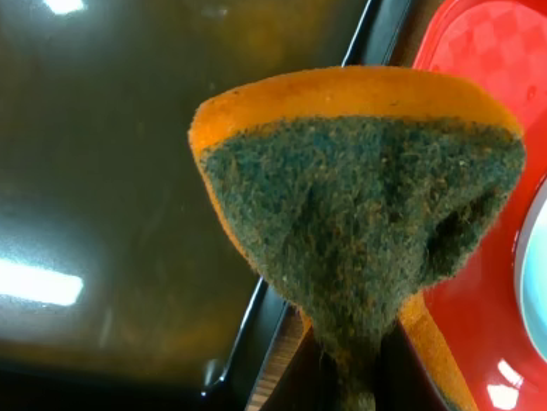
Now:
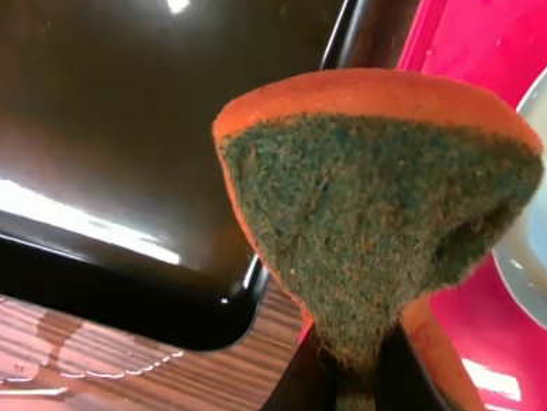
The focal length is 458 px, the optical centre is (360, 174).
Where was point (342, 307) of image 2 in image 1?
moved
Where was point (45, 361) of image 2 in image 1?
out of view
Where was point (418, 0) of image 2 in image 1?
hidden
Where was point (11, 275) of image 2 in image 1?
out of view
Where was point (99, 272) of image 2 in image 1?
[55, 382]
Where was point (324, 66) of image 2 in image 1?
hidden
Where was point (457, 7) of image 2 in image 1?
hidden
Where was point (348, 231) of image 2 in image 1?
moved
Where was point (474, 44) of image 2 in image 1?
hidden
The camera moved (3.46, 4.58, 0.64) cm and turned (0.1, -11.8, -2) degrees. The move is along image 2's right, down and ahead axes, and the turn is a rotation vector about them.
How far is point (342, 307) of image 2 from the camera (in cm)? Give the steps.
Same point in image 1: it moved, so can't triangulate
Estimated depth ≈ 7.8 cm
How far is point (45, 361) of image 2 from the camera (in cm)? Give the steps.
Same point in image 1: out of view, so can't triangulate
Estimated depth ≈ 26.3 cm
